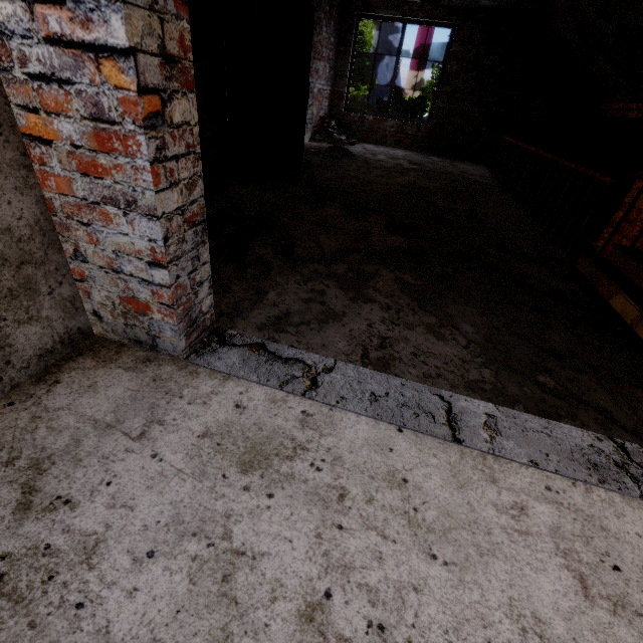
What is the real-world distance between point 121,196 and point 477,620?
5.80 feet

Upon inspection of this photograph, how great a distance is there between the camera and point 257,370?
1578 mm

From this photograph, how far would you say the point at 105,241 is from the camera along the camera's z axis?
4.26 ft

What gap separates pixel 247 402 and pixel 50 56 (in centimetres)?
133

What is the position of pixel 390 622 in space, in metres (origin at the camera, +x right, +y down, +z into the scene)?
(0.19, 0.83, 0.89)

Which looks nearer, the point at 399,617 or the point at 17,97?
the point at 399,617

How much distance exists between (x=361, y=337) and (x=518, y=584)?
1.22 metres

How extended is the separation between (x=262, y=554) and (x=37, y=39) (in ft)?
5.49

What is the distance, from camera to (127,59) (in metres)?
0.91

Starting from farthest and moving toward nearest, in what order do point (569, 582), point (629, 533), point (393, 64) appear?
point (393, 64)
point (629, 533)
point (569, 582)

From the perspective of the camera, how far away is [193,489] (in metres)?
1.10

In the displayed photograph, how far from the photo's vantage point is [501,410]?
1561 millimetres

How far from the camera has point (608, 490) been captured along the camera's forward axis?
1293 mm

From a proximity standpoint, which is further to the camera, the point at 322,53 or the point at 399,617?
the point at 322,53

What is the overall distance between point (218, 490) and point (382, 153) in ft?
29.9

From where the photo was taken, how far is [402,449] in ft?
4.37

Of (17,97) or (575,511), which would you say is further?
(575,511)

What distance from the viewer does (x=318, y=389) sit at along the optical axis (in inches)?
60.1

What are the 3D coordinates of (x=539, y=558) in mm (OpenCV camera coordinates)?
(718, 781, 1062)

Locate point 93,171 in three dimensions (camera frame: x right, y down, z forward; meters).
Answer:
(-0.81, -0.53, 1.14)

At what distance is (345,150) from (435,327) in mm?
6538

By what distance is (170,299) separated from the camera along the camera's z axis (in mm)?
1379

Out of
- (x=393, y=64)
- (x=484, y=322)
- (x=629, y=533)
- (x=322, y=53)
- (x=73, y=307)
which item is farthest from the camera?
(x=393, y=64)
